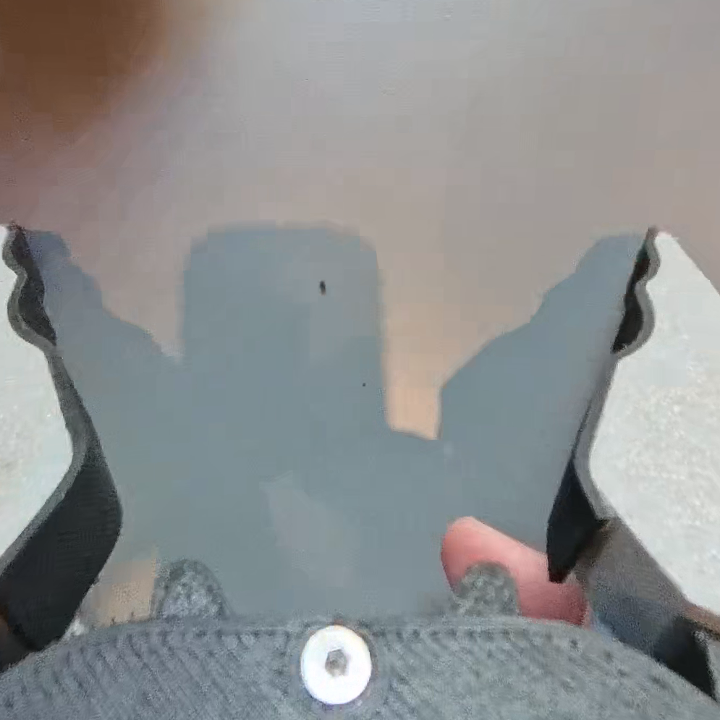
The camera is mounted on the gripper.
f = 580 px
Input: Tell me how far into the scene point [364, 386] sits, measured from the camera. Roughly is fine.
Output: roughly 6 inches
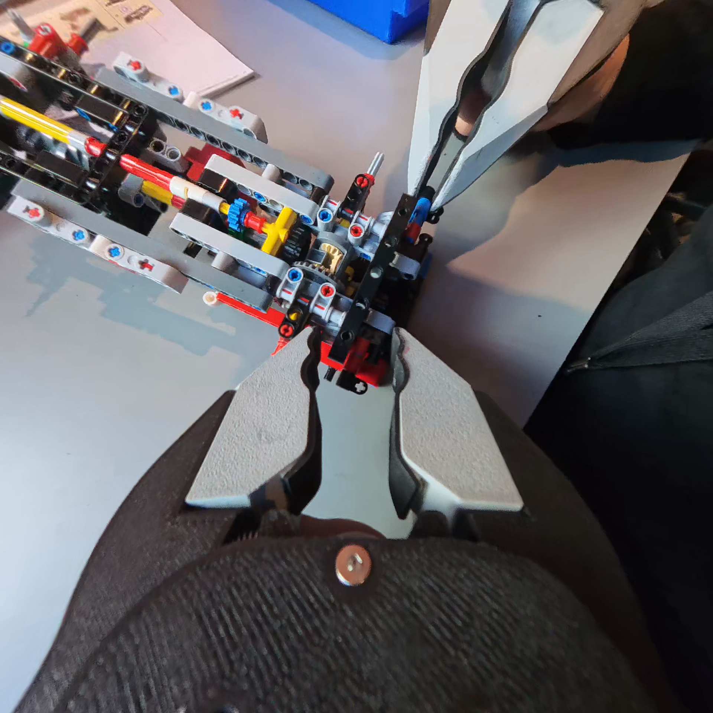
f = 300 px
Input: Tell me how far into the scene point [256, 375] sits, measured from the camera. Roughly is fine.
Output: roughly 4 inches
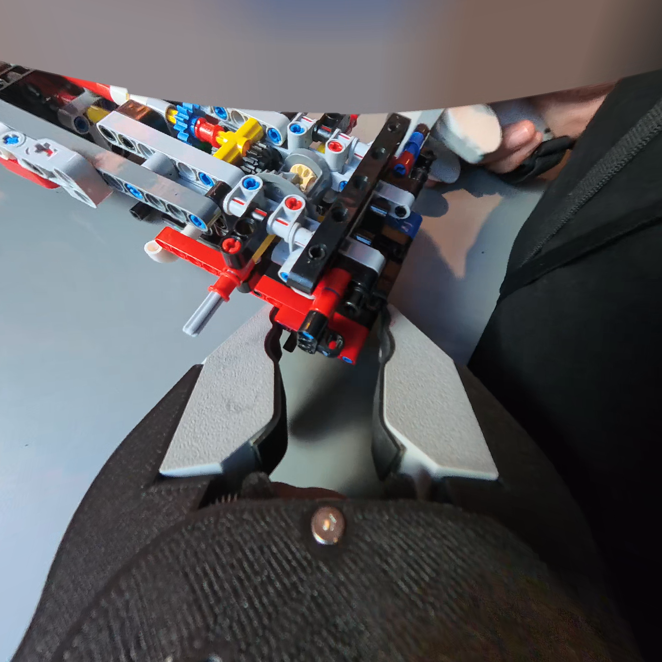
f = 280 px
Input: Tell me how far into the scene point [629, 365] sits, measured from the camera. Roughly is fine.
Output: roughly 4 inches
